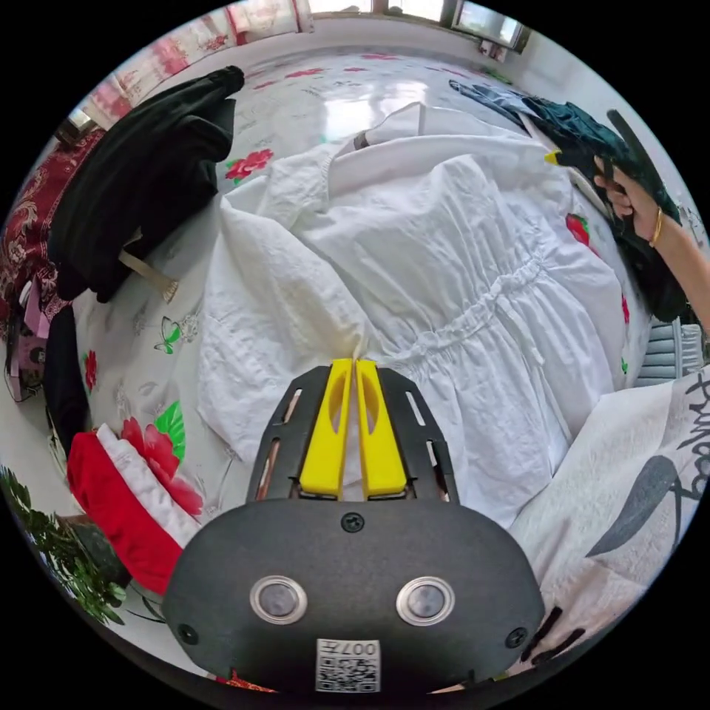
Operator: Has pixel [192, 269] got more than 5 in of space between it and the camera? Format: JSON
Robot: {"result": true}
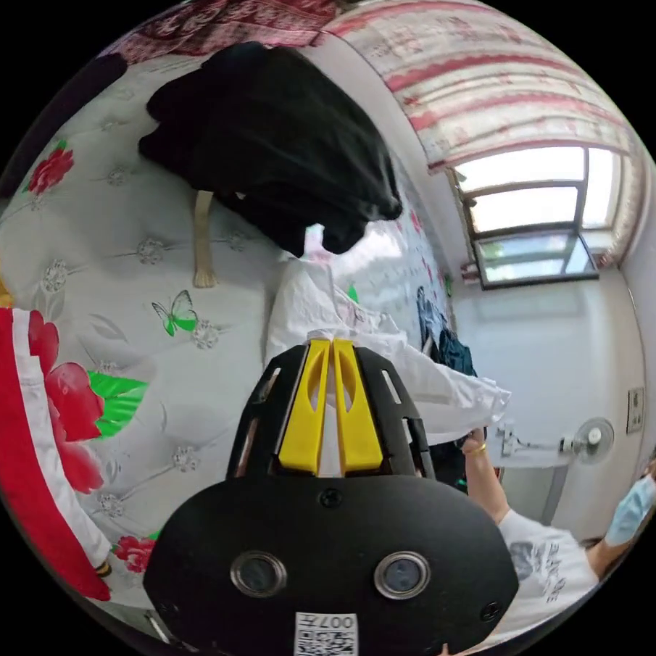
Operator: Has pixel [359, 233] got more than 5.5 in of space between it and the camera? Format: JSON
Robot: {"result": true}
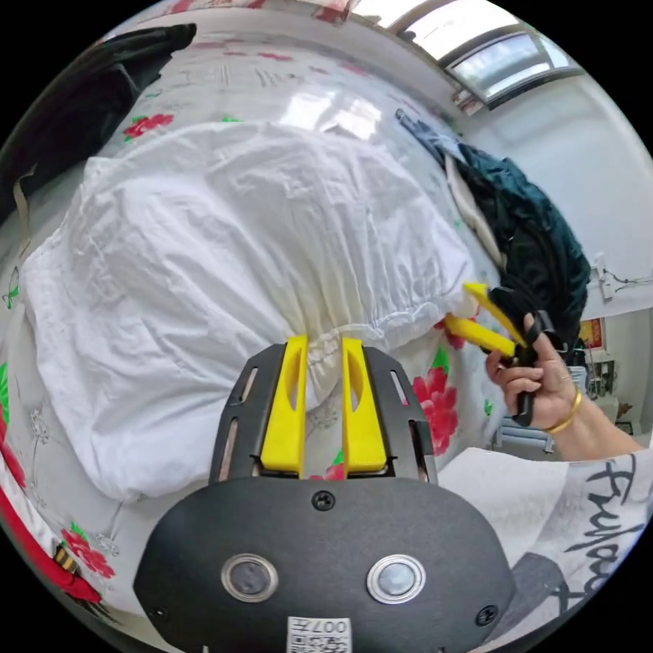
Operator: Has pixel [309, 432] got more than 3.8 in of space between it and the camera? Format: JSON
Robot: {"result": true}
